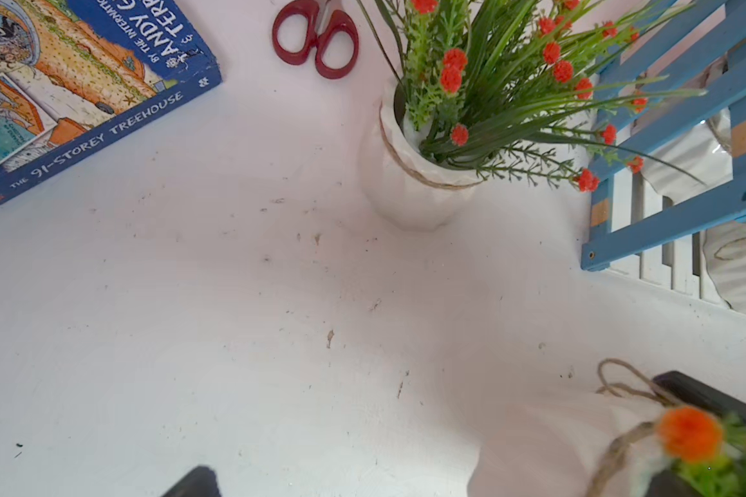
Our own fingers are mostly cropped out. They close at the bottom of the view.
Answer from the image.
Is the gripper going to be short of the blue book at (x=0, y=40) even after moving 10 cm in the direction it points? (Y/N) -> Y
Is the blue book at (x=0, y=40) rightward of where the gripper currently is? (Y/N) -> N
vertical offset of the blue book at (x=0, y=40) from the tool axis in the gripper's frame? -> up: 7.6 cm
